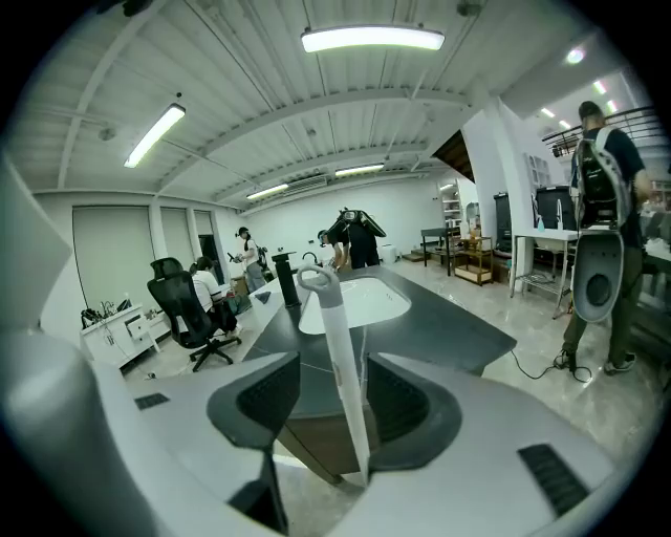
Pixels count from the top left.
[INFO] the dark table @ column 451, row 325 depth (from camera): 10 inches
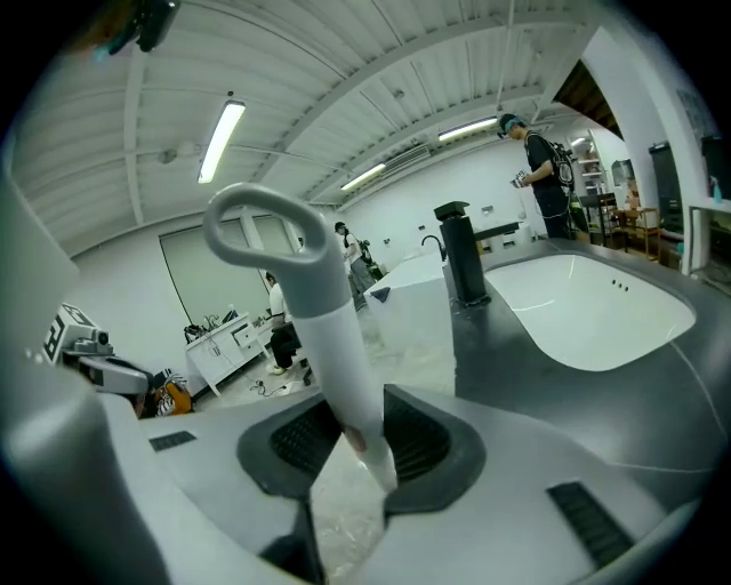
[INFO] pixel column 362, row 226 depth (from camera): 195 inches
